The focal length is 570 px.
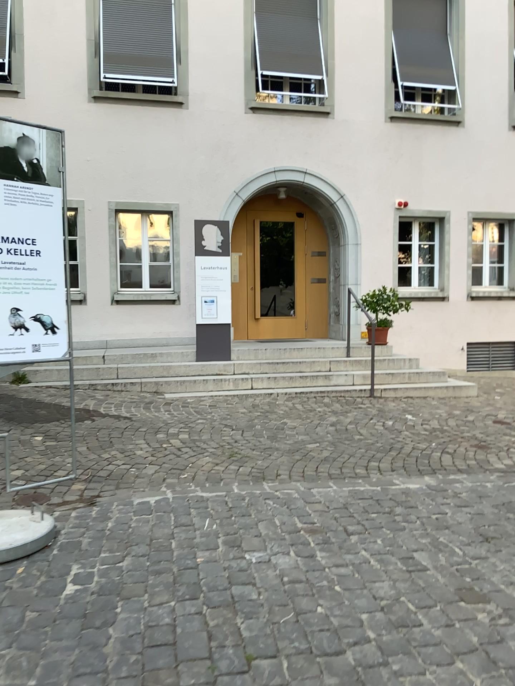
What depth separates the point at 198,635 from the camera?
2.17m

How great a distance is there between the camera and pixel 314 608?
2.38m

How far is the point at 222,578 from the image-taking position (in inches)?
104

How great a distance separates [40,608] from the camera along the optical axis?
2348 mm

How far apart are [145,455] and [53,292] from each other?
6.54 feet

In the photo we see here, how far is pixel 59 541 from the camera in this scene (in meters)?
3.05

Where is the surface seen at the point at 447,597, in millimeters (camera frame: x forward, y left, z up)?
(2523, -847, -1159)

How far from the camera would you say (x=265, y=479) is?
169 inches

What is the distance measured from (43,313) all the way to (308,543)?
76.3 inches

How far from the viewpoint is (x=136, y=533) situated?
317 cm

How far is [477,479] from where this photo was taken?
439 centimetres

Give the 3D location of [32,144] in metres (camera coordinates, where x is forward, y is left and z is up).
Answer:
(3.12, 1.23, 1.04)

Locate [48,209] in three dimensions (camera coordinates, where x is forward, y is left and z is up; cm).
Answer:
(319, 116, 71)

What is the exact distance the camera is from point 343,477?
4.44 meters

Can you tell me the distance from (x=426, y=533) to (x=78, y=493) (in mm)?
2239

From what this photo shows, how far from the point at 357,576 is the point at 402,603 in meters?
0.28
